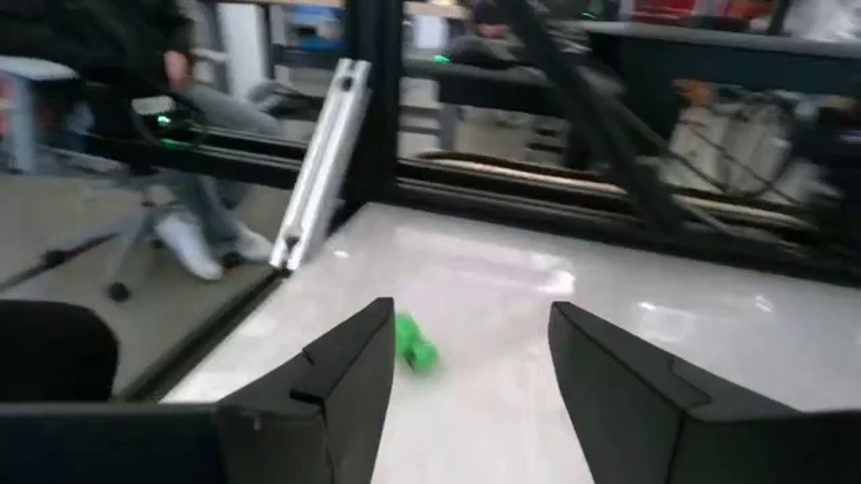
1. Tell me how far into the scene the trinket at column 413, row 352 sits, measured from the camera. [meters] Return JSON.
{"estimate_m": 0.203}
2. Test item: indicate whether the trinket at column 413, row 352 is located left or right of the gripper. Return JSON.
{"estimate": "left"}
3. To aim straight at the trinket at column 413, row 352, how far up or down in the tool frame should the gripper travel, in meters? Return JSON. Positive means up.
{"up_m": -0.063}
